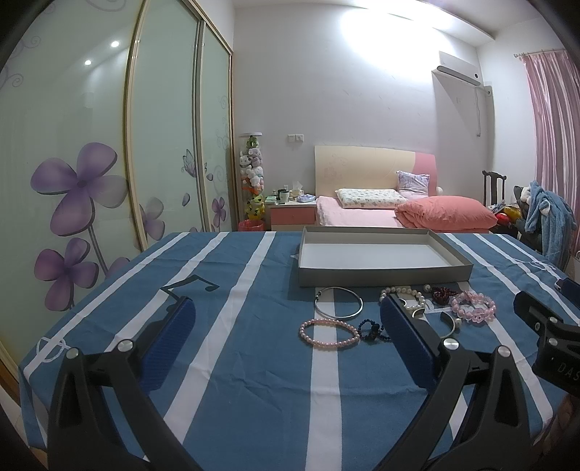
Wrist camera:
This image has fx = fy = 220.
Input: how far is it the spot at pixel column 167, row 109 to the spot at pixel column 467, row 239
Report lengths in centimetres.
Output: 154.8 cm.
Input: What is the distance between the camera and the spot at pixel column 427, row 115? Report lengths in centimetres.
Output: 200.6 cm.
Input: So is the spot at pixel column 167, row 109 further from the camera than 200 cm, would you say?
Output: Nope.
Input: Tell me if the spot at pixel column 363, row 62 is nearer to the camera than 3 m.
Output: Yep.
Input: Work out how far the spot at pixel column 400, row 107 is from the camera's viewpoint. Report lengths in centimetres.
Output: 201.8 cm.
